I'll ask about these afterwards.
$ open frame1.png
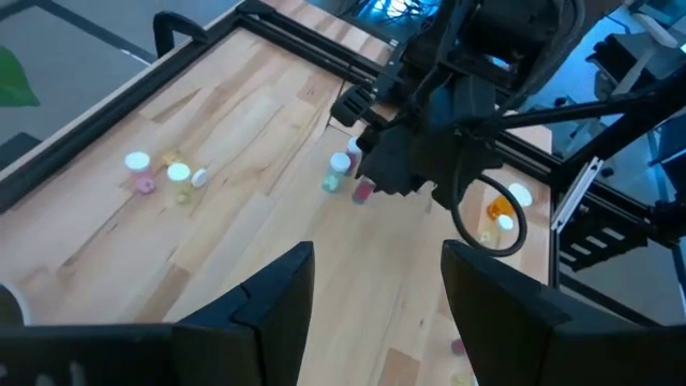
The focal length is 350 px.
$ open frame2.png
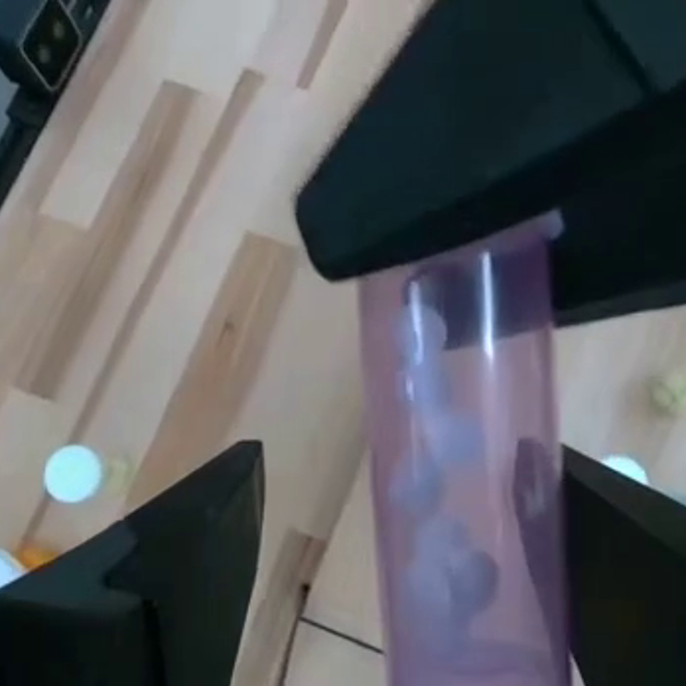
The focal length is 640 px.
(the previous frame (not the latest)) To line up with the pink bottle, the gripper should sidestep left.
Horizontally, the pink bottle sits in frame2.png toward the right.
